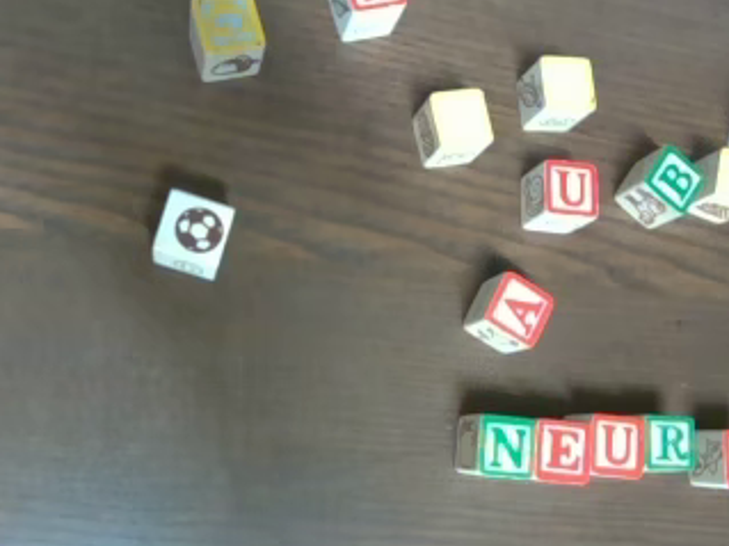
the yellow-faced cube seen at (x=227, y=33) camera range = 35.5 centimeters.
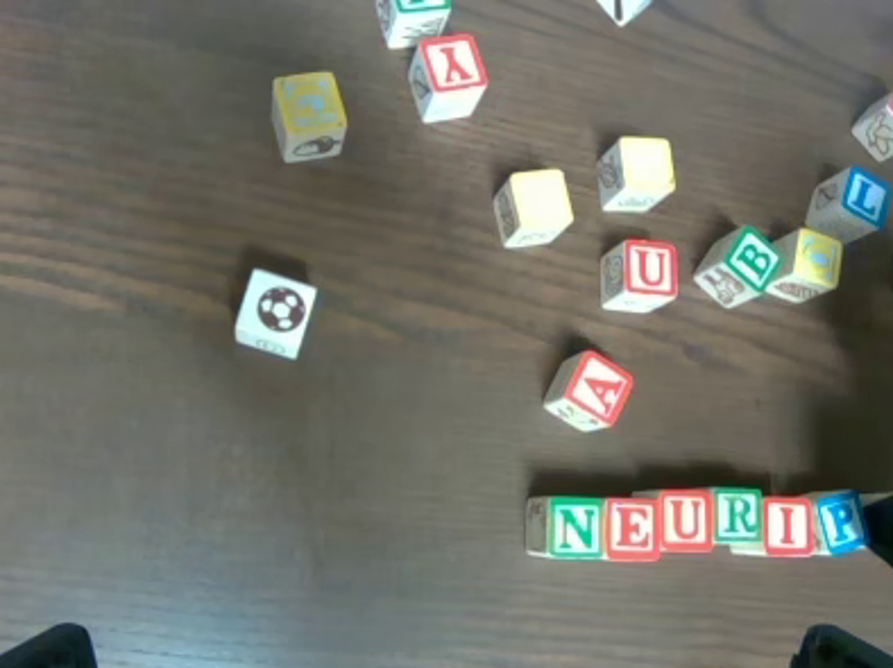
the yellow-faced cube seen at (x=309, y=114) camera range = 35.5 centimeters.
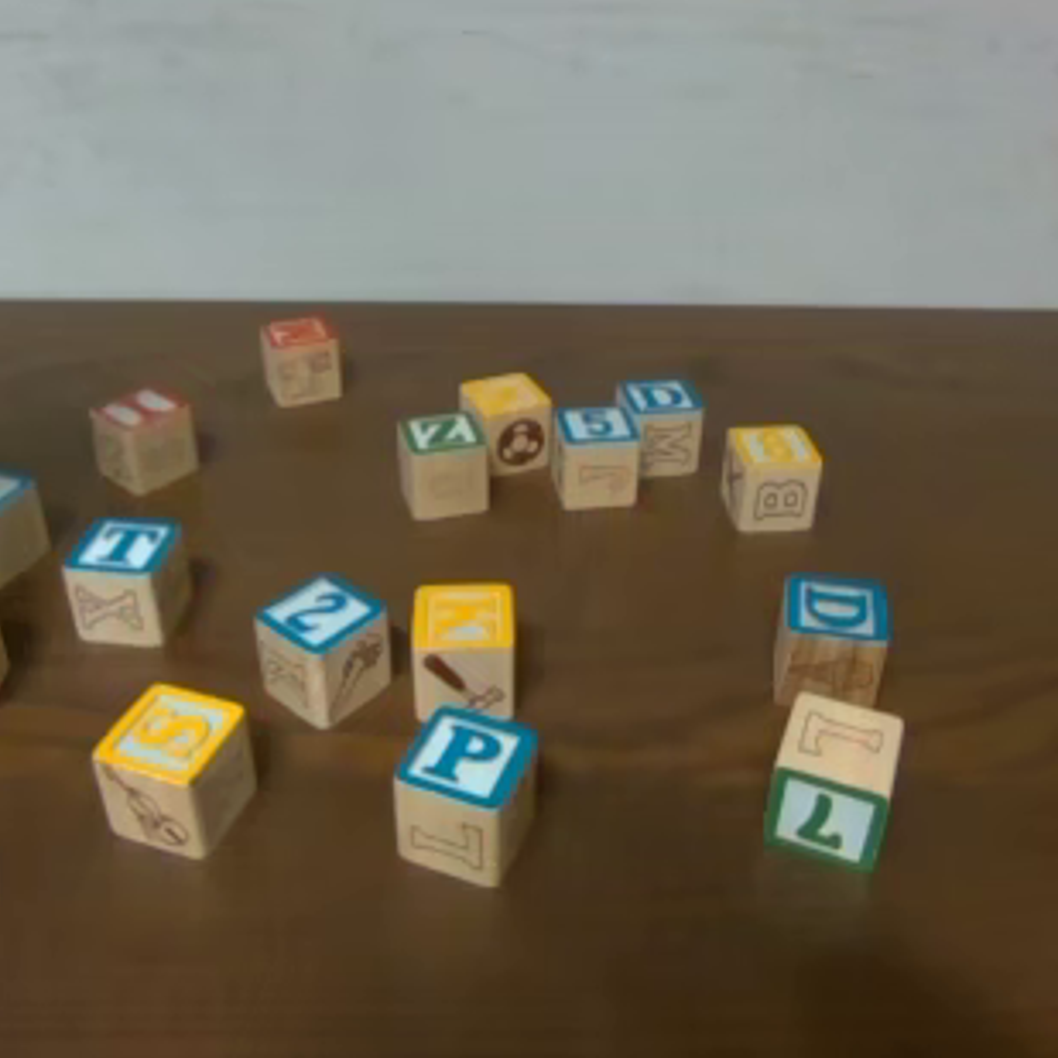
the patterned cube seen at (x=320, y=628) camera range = 33.4 centimeters.
